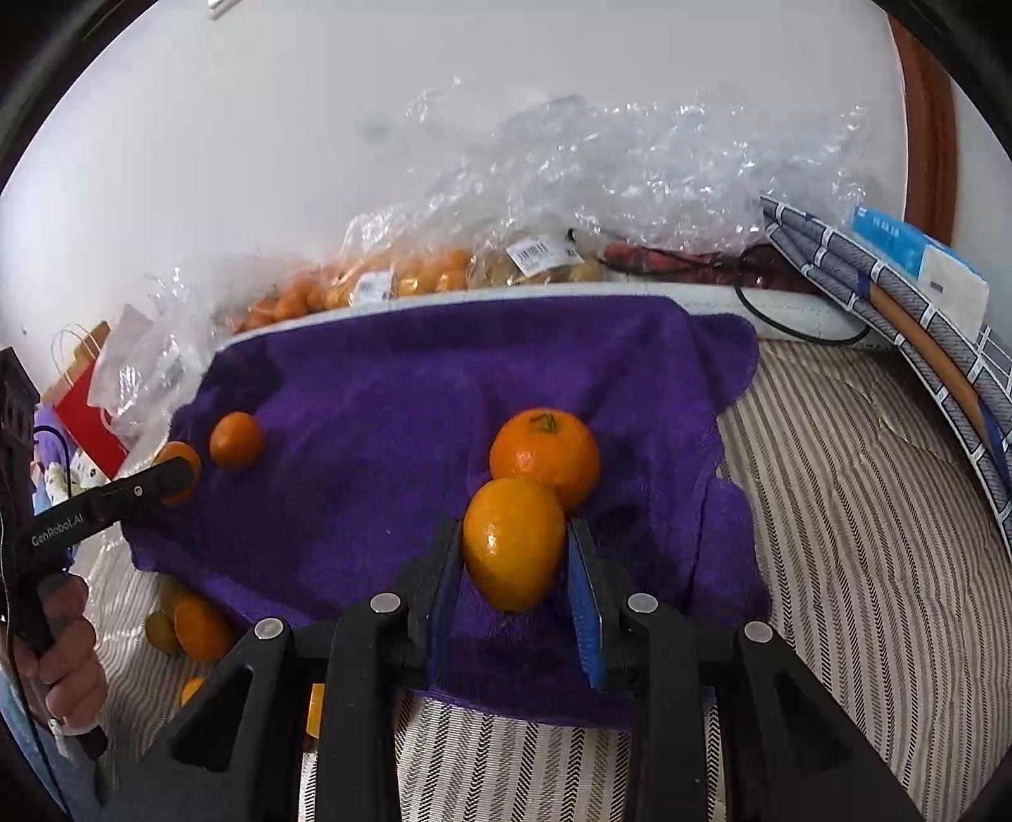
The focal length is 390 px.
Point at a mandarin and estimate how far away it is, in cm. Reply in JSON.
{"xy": [236, 440], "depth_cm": 20.3}
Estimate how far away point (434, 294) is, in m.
0.273
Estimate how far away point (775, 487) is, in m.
0.150
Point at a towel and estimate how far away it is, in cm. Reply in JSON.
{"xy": [380, 430], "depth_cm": 21.6}
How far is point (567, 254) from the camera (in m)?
0.283
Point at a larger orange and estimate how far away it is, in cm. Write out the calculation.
Position in the image: (546, 453)
Endpoints: (499, 430), (599, 477)
Apparent size = √((599 − 499)² + (477 − 430)²) = 110 px
Physical size ≈ 4.2 cm
Depth = focal length × physical size ÷ apparent size = 390 × 4.2 ÷ 110 = 14.9 cm
